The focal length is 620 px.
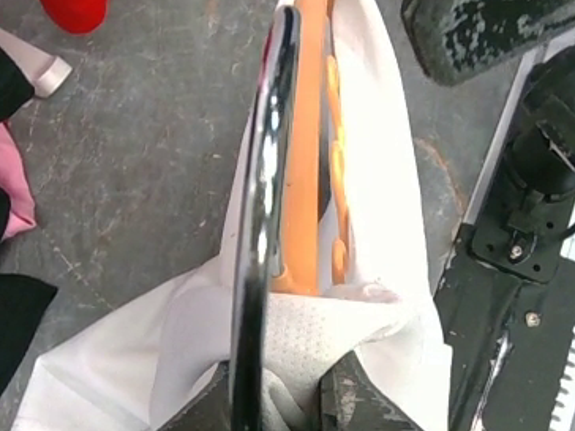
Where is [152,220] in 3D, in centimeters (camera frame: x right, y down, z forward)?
(-10.5, 0.4, 48.5)

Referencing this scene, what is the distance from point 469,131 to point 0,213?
0.38 m

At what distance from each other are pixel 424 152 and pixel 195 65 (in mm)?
209

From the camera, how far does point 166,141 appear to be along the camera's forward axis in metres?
0.51

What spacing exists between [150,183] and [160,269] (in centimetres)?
7.2

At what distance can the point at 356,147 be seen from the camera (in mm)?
150

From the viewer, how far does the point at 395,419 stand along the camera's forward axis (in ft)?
0.29

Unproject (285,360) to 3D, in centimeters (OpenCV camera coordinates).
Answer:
(0.0, 2.6, 10.7)

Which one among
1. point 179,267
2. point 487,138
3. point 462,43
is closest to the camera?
point 462,43

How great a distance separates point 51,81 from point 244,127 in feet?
0.51

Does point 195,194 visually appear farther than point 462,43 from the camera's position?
Yes

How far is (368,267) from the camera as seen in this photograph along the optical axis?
0.13m

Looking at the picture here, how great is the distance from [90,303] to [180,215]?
0.10 metres

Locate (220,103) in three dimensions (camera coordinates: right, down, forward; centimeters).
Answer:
(-5.6, -9.3, 52.8)

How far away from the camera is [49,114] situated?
0.51 m

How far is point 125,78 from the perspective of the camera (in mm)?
531

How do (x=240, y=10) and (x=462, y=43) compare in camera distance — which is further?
(x=240, y=10)

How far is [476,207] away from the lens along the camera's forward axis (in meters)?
0.51

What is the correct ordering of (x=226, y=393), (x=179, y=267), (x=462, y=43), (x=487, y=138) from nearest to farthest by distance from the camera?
(x=462, y=43) < (x=226, y=393) < (x=179, y=267) < (x=487, y=138)

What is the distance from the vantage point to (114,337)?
44.7cm

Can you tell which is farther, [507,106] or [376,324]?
[507,106]

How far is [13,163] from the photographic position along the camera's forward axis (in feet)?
1.57

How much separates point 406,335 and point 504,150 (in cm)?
42.4
